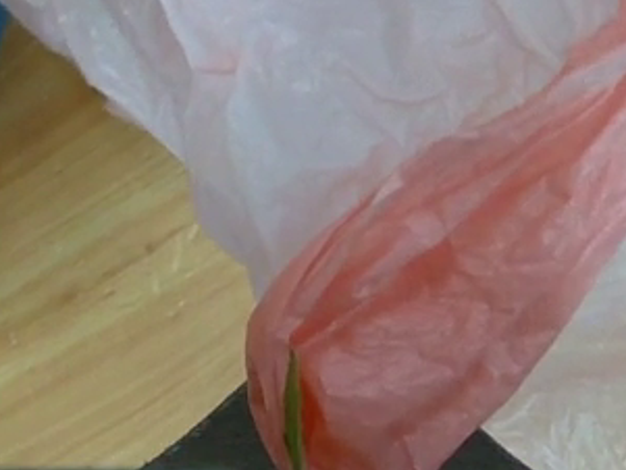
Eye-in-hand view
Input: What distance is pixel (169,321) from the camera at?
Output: ~330 millimeters
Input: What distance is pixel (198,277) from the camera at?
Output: ~326 millimeters
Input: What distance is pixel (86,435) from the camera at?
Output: ~341 millimeters
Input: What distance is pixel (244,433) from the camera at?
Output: ~87 millimeters
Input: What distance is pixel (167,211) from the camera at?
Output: ~326 millimeters
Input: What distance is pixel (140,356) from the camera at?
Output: ~334 millimeters
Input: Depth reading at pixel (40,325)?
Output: ~341 millimeters
